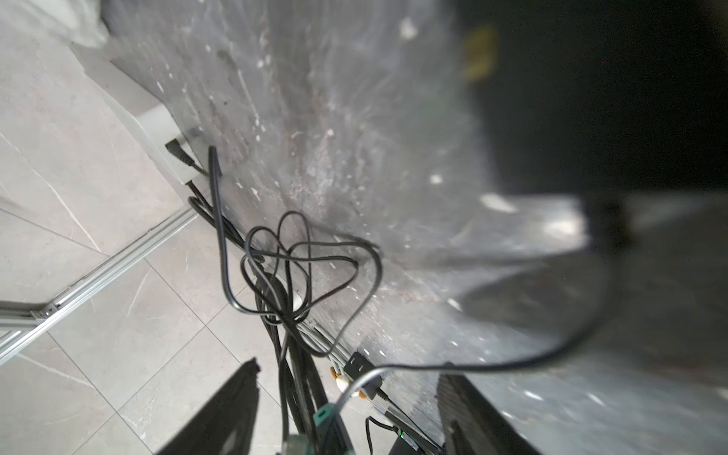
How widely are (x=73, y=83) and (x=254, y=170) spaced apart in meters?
0.461

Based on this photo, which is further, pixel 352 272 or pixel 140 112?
pixel 140 112

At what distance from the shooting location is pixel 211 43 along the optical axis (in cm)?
9.4

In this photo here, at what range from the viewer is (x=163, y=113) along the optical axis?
0.195 metres

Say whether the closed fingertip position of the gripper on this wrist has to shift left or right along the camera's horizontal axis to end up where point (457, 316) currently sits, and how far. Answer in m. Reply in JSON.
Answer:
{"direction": "right", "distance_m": 0.044}

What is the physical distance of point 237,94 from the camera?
106 millimetres

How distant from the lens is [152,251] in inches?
30.05

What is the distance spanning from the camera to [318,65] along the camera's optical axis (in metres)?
0.066

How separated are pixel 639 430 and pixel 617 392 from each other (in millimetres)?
16

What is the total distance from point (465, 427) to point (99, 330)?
0.939 m

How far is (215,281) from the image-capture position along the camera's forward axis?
77.7 cm

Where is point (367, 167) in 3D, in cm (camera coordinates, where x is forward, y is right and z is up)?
(8.0, 0.5, 1.8)

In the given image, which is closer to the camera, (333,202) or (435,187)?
(435,187)

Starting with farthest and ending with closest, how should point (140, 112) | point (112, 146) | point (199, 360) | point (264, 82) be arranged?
1. point (199, 360)
2. point (112, 146)
3. point (140, 112)
4. point (264, 82)

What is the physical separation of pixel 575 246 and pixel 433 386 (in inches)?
6.79

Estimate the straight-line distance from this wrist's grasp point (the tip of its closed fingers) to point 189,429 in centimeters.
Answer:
5.0

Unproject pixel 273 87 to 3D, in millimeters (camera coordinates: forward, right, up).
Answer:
(86, -26, 45)

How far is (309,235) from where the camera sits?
159 mm

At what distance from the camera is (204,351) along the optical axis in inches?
28.02

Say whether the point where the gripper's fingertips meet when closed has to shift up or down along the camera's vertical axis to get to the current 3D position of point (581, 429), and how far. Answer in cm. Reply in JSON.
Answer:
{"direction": "down", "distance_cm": 1.7}

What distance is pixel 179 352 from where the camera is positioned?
697mm

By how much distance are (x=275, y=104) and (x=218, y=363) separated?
2.655ft

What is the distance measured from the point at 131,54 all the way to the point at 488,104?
0.224 metres

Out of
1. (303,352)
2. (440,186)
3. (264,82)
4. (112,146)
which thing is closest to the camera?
(440,186)

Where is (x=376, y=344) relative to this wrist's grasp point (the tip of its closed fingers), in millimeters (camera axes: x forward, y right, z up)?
(131, 24, -46)

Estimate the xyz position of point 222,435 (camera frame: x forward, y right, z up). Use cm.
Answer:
(6.6, -3.3, -5.1)

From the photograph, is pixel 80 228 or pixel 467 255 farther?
pixel 80 228
